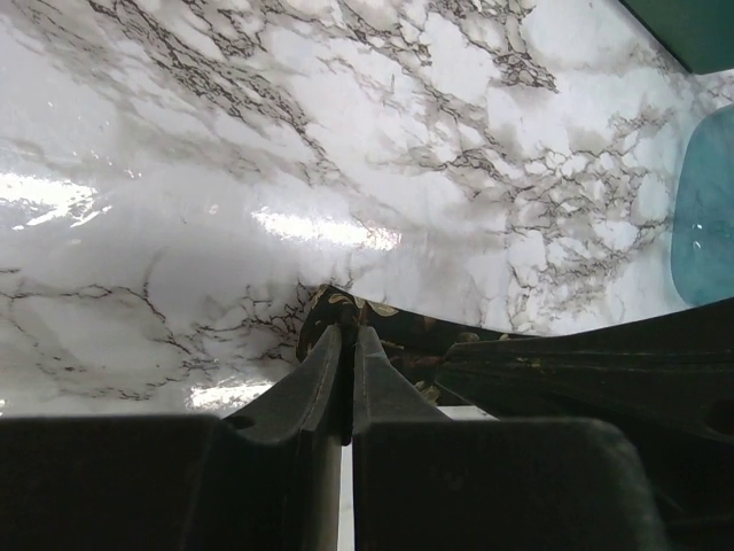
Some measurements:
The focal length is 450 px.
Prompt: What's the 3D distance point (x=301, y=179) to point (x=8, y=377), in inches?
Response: 5.3

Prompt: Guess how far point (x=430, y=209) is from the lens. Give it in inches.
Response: 10.1

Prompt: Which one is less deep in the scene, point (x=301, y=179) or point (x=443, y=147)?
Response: point (x=301, y=179)

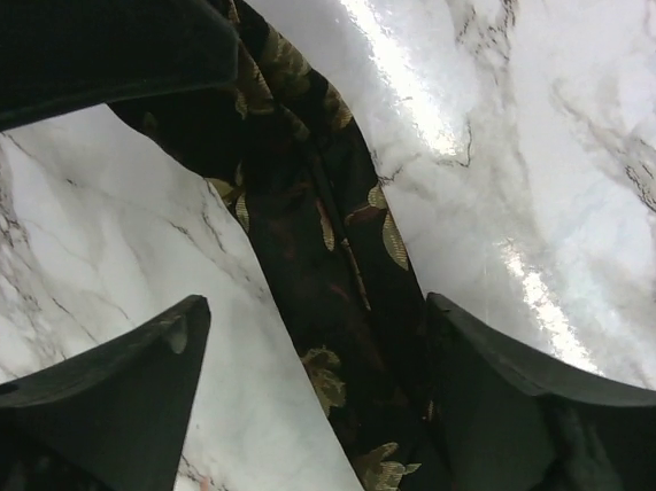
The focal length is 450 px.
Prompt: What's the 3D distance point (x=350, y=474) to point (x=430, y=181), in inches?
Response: 4.7

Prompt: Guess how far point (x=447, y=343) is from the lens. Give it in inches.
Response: 4.9

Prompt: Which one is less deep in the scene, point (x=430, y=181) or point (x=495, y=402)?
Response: point (x=495, y=402)

